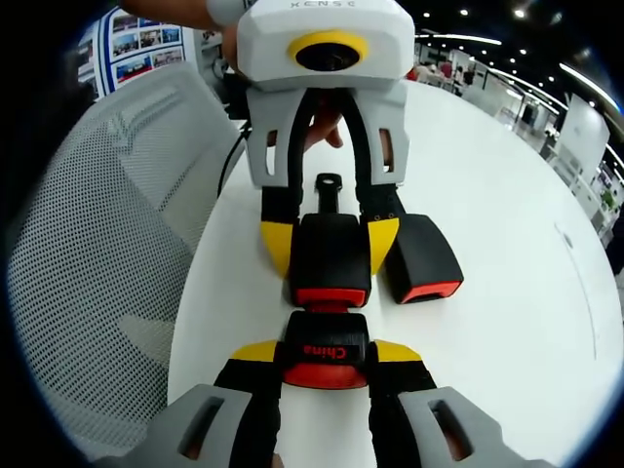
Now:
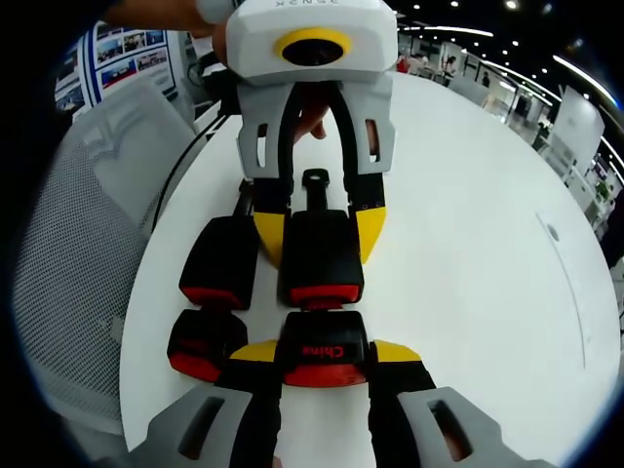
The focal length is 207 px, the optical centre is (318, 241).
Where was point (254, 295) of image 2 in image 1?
hidden
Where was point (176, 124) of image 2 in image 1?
[221, 114]
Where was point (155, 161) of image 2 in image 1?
[200, 149]
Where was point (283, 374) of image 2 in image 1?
on the gripper
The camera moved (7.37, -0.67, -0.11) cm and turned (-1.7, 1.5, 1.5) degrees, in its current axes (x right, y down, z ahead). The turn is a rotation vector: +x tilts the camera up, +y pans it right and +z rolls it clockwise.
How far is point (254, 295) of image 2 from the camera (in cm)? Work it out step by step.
Same point in image 1: hidden, so can't triangulate
Estimated depth ~ 15.1 cm
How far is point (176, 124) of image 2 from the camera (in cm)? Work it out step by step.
Same point in image 1: (221, 114)
Lens distortion: too large to triangulate
Estimated depth ~ 25.0 cm
